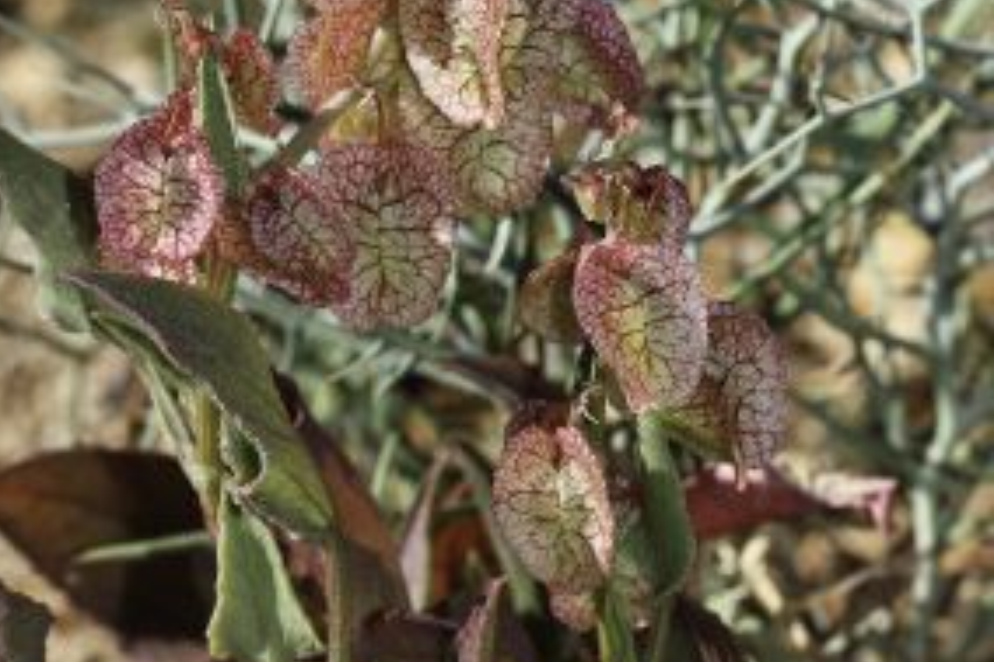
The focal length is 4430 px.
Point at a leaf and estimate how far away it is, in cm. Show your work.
Pixel: (225, 380)
Endpoints: (124, 274), (327, 530)
Size in pixels = √((327 - 124)² + (530 - 274)²) = 327 px
Physical size ≈ 2.6 cm
Depth = focal length × physical size / size in pixels = 4430 × 2.6 / 327 = 35.2 cm
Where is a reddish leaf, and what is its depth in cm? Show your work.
Pixel: (106, 516)
Endpoints: (5, 467), (208, 607)
Size in pixels = √((208 - 5)² + (607 - 467)²) = 247 px
Physical size ≈ 2.5 cm
Depth = focal length × physical size / size in pixels = 4430 × 2.5 / 247 = 44.8 cm
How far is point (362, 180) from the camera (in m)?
0.360
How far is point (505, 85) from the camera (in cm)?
35.6
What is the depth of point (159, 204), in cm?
35.5
